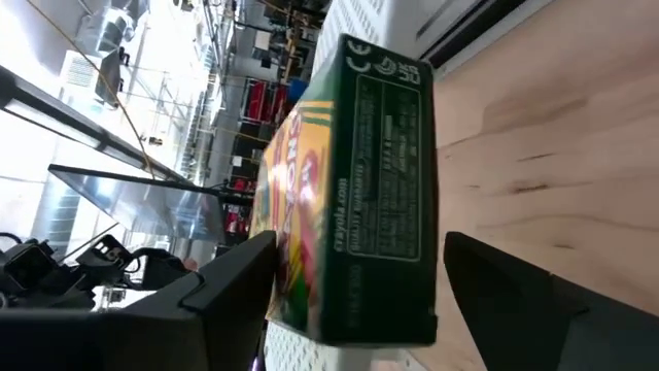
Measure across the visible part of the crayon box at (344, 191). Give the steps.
Physical size ≈ 7.9 cm
Endpoints: (344, 34), (344, 345)
Size in the image = 345 − 34 = 311 px
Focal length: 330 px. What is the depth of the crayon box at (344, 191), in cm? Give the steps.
Depth = focal length × physical size ÷ size in the image = 330 × 7.9 ÷ 311 = 8.4 cm
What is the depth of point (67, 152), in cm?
284.4
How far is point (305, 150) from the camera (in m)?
0.098
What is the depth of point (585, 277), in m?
0.175
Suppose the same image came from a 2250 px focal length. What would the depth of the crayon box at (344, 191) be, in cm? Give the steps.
Depth = focal length × physical size ÷ size in the image = 2250 × 7.9 ÷ 311 = 57.2 cm
